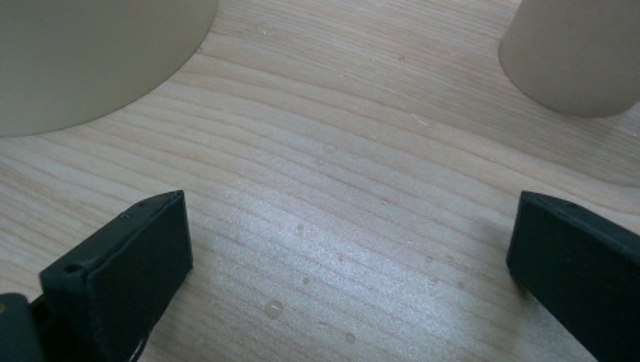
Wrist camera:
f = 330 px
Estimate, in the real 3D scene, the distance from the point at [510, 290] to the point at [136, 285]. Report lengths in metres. 0.095m
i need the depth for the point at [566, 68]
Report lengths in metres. 0.107m
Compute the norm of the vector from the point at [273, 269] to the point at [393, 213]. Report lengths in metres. 0.040m
